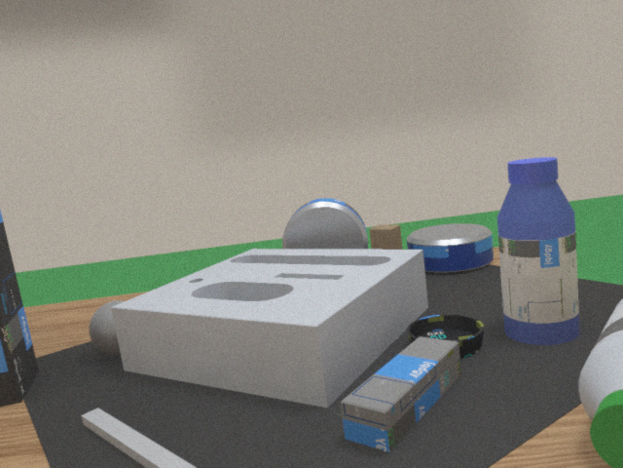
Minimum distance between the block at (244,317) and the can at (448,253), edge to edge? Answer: 0.09 metres
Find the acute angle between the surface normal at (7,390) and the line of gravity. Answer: 90°
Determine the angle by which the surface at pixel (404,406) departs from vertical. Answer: 0°
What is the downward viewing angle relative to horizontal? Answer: 11°
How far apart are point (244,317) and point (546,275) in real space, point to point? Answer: 0.19 metres
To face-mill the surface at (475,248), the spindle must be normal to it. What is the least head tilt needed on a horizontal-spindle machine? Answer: 0°
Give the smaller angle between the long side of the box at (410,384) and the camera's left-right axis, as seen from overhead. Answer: 53°
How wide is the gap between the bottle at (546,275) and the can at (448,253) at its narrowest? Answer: 0.13 metres
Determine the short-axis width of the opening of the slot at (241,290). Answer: 0.04 metres
